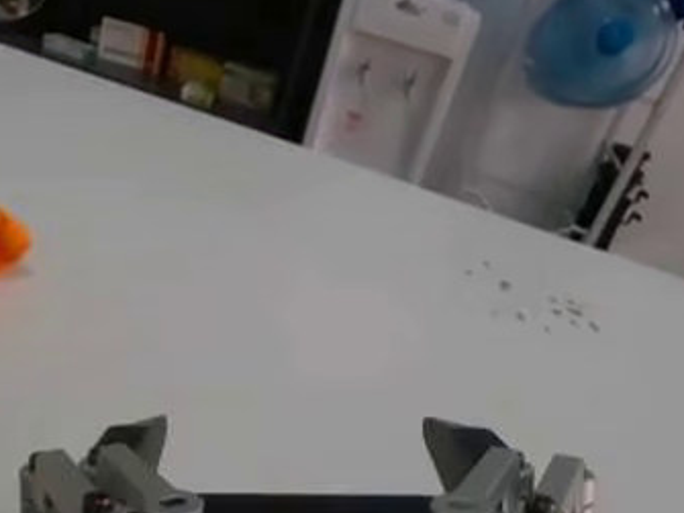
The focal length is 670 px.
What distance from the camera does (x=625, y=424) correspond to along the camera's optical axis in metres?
0.419

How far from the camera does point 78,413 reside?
0.942ft

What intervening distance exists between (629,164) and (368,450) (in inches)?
56.72

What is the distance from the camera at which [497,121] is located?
1.898 m

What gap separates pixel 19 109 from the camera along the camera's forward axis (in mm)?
553

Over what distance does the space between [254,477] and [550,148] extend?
1784 millimetres

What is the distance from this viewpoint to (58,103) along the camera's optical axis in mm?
591

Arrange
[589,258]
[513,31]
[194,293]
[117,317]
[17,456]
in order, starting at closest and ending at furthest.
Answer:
[17,456] → [117,317] → [194,293] → [589,258] → [513,31]

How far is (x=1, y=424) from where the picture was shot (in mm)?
268

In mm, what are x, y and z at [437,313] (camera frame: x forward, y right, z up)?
(466, 64, -39)

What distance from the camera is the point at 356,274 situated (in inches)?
18.94

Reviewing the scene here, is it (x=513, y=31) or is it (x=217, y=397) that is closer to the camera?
(x=217, y=397)

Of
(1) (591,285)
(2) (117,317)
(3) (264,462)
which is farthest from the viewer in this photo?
(1) (591,285)

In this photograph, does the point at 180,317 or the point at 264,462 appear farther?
the point at 180,317

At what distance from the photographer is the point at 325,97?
1.580m

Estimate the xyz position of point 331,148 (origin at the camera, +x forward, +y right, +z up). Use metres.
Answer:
(1.659, -0.031, 0.264)

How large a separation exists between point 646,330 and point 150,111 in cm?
47.5

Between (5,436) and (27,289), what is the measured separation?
0.360 feet

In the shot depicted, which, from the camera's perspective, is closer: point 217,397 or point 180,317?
point 217,397

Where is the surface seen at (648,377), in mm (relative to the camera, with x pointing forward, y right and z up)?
(479, 207, -83)

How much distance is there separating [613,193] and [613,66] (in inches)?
13.47

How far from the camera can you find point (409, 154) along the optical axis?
5.378ft

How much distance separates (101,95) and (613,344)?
50.4 cm
